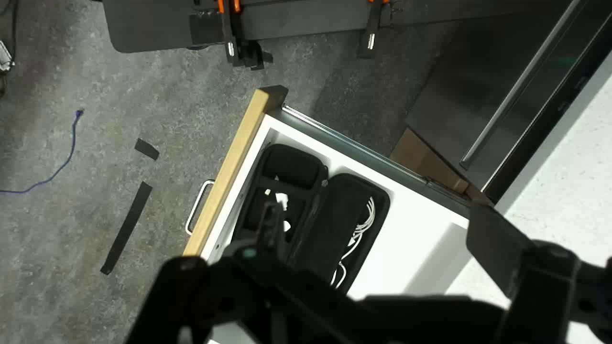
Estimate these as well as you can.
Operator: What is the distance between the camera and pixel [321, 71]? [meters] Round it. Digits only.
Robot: 1.22
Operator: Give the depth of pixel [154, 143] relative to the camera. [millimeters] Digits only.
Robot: 1371
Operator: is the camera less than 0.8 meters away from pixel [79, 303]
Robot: no
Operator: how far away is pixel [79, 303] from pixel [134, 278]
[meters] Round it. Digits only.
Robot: 0.34
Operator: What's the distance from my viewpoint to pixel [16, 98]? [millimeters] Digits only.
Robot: 1391
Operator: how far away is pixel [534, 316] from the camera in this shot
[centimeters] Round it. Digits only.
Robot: 8
